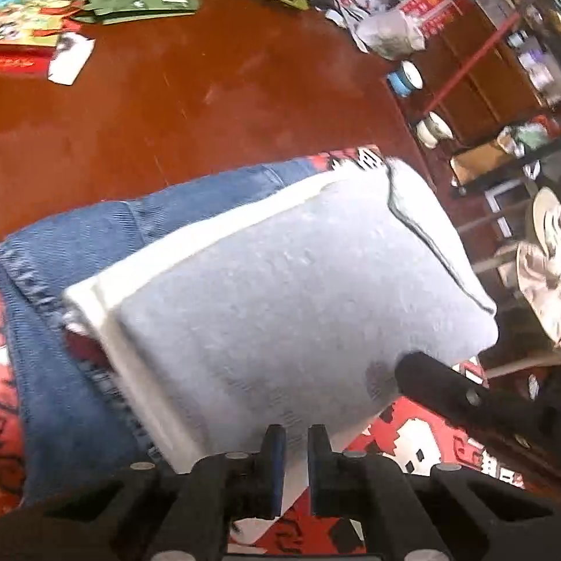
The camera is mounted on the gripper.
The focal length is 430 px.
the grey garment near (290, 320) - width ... 10.5cm
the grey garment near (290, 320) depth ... 18.2cm
